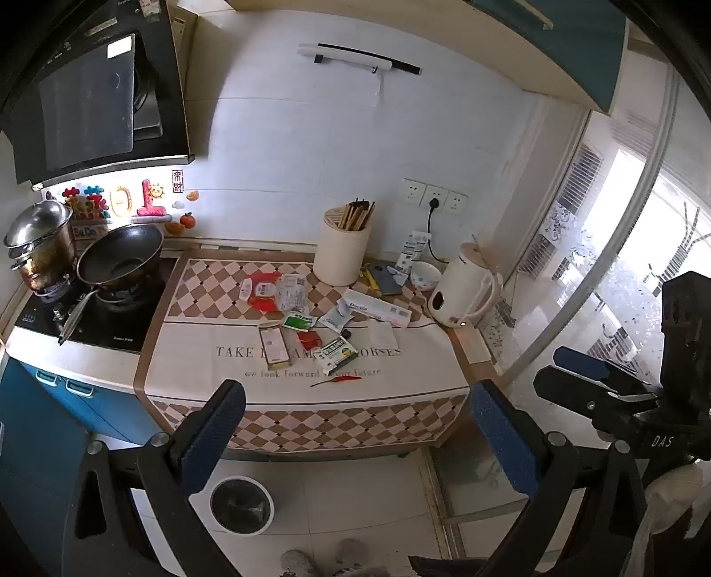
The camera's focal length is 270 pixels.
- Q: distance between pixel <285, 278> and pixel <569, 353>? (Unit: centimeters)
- 77.6cm
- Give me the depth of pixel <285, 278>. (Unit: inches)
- 32.8in
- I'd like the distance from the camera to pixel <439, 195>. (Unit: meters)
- 0.858m
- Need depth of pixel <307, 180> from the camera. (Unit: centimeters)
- 76.8cm
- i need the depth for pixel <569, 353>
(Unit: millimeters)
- 188mm
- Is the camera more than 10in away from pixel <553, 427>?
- yep
